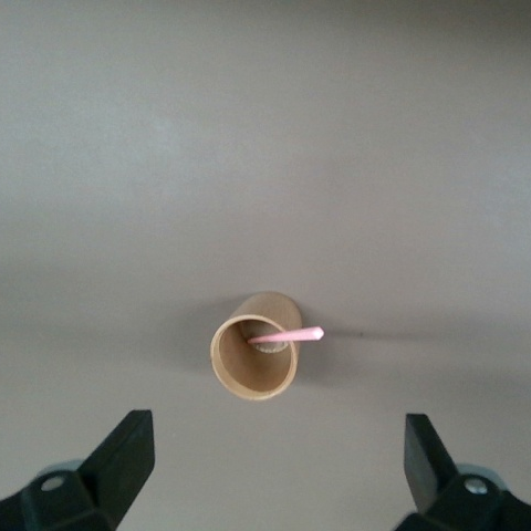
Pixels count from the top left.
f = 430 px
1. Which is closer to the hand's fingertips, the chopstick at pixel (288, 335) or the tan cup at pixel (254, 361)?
chopstick
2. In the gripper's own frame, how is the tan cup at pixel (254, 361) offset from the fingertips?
4.9 cm to the left, 8.1 cm down, 30.6 cm forward
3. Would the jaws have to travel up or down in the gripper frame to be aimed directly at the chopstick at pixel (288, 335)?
down
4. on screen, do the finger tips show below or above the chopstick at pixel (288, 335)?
below
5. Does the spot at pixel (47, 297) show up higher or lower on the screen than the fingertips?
higher
